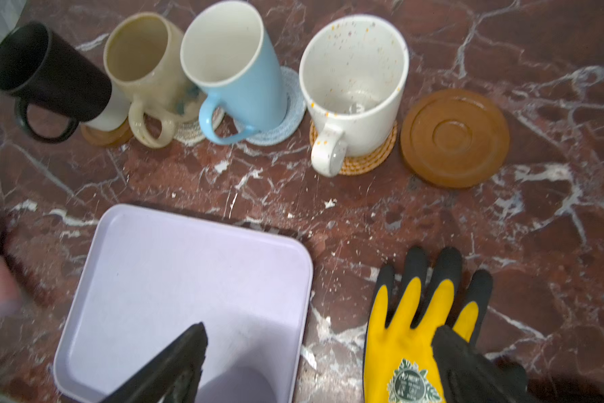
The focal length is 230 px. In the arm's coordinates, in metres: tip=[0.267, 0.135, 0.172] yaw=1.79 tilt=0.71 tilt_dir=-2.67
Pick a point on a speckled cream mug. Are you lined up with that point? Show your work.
Speckled cream mug: at (143, 66)
Going straight down, the gripper lands at: (345, 287)
Error right in the image ≈ -0.240 m
Error up in the image ≈ 0.253 m
Image right, in the arm's axes = (cos(yaw), sin(yaw)) = (cos(1.79), sin(1.79)) = (-0.217, 0.976)
Image up, in the arm's axes = (-sin(yaw), cos(yaw)) = (-0.976, -0.217)
Move = error right × image right + error up × image up = -0.240 × (-0.217, 0.976) + 0.253 × (-0.976, -0.217) = (-0.195, -0.289) m
New position = tip + move = (0.267, 0.135) + (-0.195, -0.289) = (0.072, -0.154) m
Length of the move = √((-0.195)² + (-0.289)²) = 0.349 m
Lined up (within 0.02 m)? 0.349 ≥ 0.02, so no
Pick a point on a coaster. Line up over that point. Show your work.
Coaster: at (357, 165)
Going straight down, the gripper lands at: (345, 287)
Error right in the image ≈ 0.019 m
Error up in the image ≈ 0.129 m
Image right, in the arm's axes = (cos(yaw), sin(yaw)) = (cos(1.79), sin(1.79)) = (-0.217, 0.976)
Image up, in the arm's axes = (-sin(yaw), cos(yaw)) = (-0.976, -0.217)
Move = error right × image right + error up × image up = 0.019 × (-0.217, 0.976) + 0.129 × (-0.976, -0.217) = (-0.130, -0.009) m
New position = tip + move = (0.267, 0.135) + (-0.130, -0.009) = (0.137, 0.126) m
Length of the move = √((-0.130)² + (-0.009)²) = 0.130 m
Lined up before moving (within 0.02 m)? 0.130 ≥ 0.02, so no
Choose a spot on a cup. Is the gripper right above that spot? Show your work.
Cup: at (355, 57)
Going straight down, the gripper lands at: (345, 287)
Error right in the image ≈ 0.023 m
Error up in the image ≈ 0.214 m
Image right, in the arm's axes = (cos(yaw), sin(yaw)) = (cos(1.79), sin(1.79)) = (-0.217, 0.976)
Image up, in the arm's axes = (-sin(yaw), cos(yaw)) = (-0.976, -0.217)
Move = error right × image right + error up × image up = 0.023 × (-0.217, 0.976) + 0.214 × (-0.976, -0.217) = (-0.214, -0.024) m
New position = tip + move = (0.267, 0.135) + (-0.214, -0.024) = (0.053, 0.111) m
Length of the move = √((-0.214)² + (-0.024)²) = 0.215 m
Lined up (within 0.02 m)? 0.215 ≥ 0.02, so no
